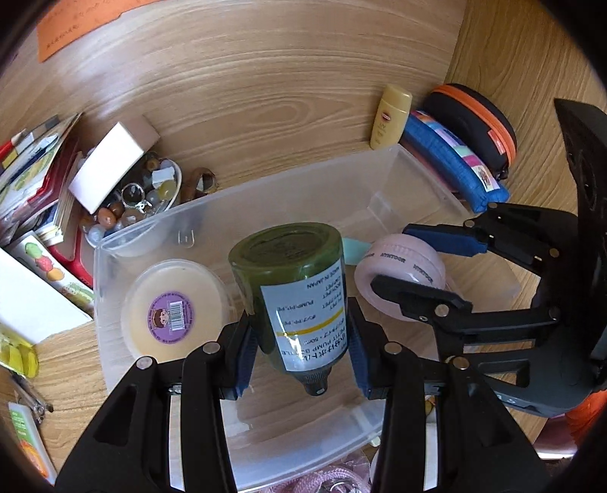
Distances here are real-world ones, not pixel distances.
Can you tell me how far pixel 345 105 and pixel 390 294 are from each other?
25.0cm

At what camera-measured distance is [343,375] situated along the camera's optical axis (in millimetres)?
151

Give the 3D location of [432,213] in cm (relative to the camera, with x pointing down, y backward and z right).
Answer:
(-2.7, -17.7, 11.1)

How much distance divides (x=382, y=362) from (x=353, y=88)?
0.976 feet

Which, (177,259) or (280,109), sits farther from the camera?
(280,109)

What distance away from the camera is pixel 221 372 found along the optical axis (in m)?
0.067

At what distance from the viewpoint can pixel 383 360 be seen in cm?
7.1

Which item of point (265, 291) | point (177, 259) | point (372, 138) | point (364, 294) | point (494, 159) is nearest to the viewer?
point (265, 291)

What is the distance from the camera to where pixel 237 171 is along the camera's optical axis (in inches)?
10.37

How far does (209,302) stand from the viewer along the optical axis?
110 millimetres

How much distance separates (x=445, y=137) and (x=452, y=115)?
0.047m

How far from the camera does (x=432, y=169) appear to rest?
26.7 cm

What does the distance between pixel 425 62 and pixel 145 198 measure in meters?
0.398

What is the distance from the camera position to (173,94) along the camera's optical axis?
16.0cm

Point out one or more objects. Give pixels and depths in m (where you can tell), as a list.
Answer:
- clear plastic bin (414,178)
- wooden desk (266,95): 0.208 m
- green bottle (292,288): 0.066 m
- round cream-coloured tub (176,309): 0.105 m

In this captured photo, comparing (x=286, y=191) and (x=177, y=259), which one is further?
(x=286, y=191)

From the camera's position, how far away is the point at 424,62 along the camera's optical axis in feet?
0.763

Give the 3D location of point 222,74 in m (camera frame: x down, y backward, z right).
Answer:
(-0.163, -0.168, -0.076)
